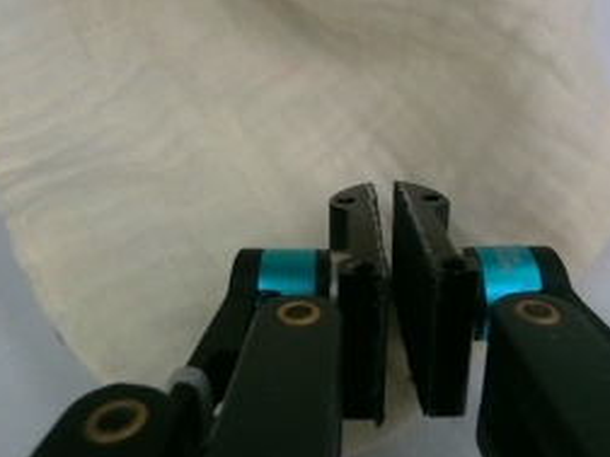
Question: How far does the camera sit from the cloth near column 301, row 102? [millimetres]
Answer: 117 millimetres.

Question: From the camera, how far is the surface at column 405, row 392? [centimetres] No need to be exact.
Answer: 9 centimetres.

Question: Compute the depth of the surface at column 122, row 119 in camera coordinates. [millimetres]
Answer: 125 millimetres.

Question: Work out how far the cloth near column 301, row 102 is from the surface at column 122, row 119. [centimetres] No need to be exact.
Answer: 4 centimetres.

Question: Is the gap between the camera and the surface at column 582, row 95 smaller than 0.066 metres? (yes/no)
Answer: No.

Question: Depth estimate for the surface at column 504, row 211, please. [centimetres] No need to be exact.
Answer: 9 centimetres.

